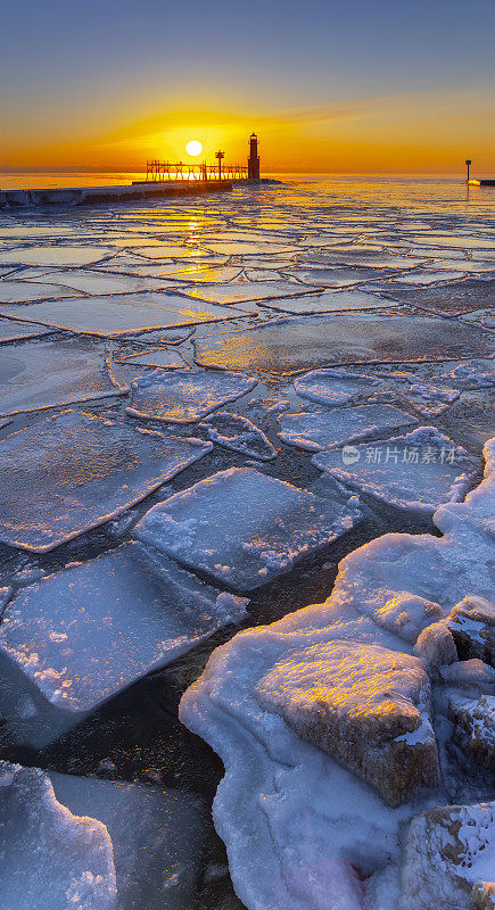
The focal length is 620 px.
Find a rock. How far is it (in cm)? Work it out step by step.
Position in the image: (359, 711)
Edges: (281, 661), (436, 766)
Apparent size = √((436 - 281)² + (766 - 661)²) = 187 px
Physical size ≈ 73.4 cm
Depth = focal length × physical size / apparent size = 620 × 73.4 / 187 = 243.4 cm
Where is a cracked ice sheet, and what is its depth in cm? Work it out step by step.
Position in the image: (248, 527)
Edges: (134, 531), (357, 518)
Apparent size = √((357 - 134)² + (531 - 518)²) = 223 px
Physical size ≈ 143.0 cm
Depth = focal length × physical size / apparent size = 620 × 143.0 / 223 = 397.6 cm
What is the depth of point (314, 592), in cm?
341.3
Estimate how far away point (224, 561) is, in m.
3.63
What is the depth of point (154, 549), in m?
3.72
